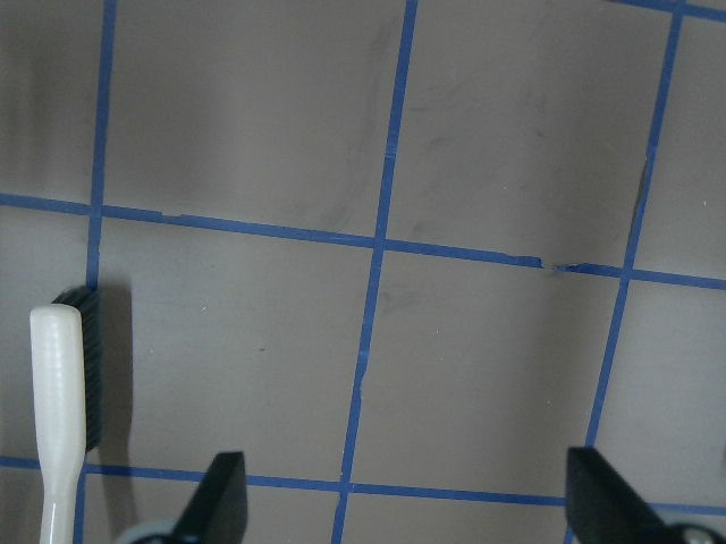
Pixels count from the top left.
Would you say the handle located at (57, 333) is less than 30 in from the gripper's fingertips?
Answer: yes
